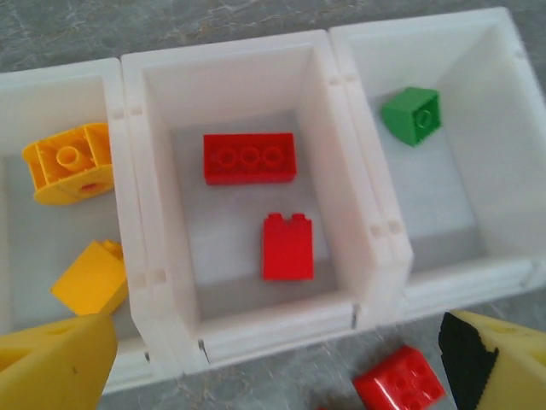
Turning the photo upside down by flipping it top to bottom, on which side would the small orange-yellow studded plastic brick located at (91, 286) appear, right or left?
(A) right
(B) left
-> B
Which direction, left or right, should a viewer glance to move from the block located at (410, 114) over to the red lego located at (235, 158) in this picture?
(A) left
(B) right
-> A
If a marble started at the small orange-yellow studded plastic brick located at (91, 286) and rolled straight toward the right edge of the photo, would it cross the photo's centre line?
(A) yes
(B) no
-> A
